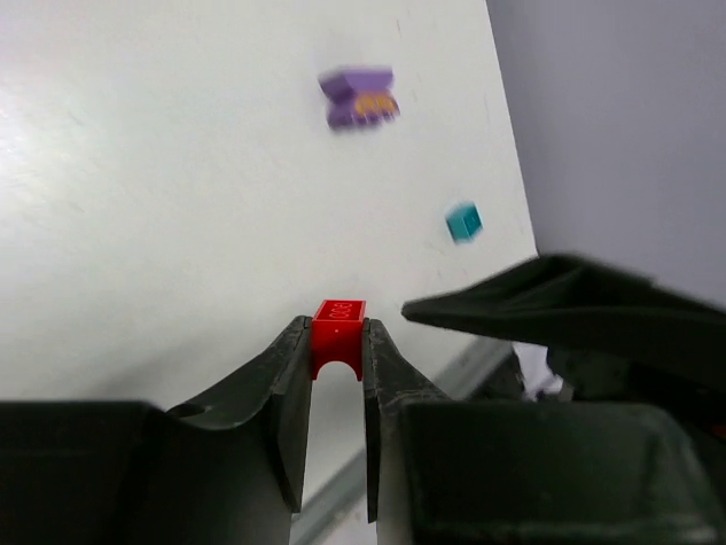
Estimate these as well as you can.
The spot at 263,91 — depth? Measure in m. It's roughly 0.355 meters from the lens.
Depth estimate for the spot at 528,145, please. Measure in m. I'd say 0.674 meters.
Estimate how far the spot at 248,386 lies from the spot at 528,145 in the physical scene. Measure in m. They're about 0.679 meters apart.
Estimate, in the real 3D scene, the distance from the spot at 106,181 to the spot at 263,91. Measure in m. Roughly 0.142 meters.
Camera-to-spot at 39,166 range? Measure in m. Its depth is about 0.254 meters.
